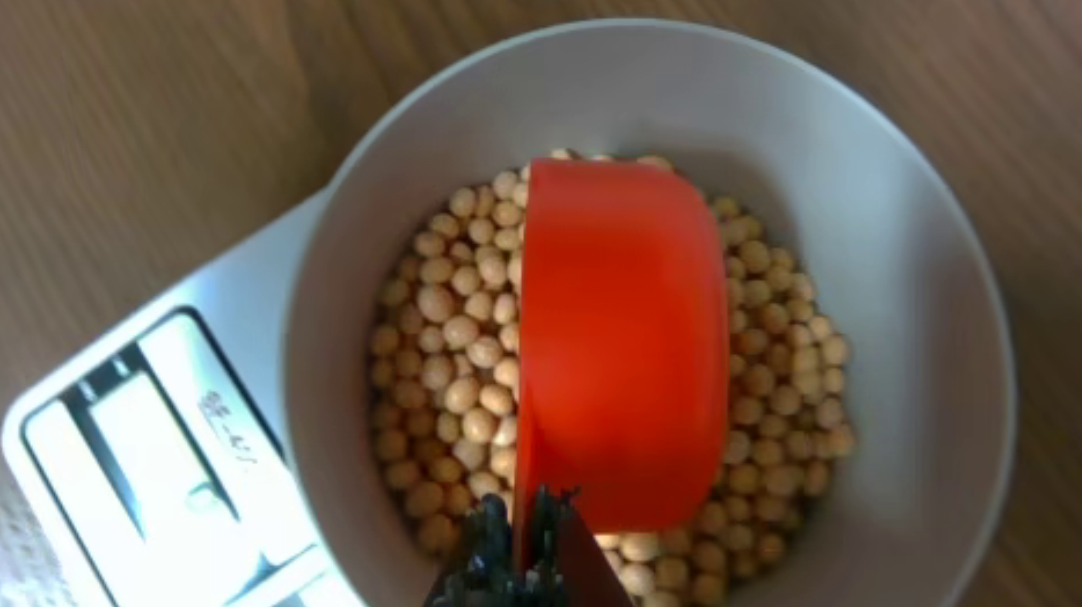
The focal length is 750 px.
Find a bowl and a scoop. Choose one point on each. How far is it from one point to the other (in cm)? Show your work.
Bowl: at (629, 86), depth ≈ 14.7 cm
Scoop: at (624, 353), depth ≈ 10.3 cm
Difference across the image ≈ 5.0 cm
Depth difference = 14.7 − 10.3 = 4.4 cm
Straight-line distance = √(difference across the image² + depth difference²) = √(5.0² + 4.4²) = 6.7 cm
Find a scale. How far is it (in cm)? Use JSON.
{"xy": [144, 432], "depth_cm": 18.4}
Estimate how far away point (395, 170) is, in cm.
13.7
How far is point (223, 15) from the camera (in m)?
0.225
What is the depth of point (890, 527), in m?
0.132
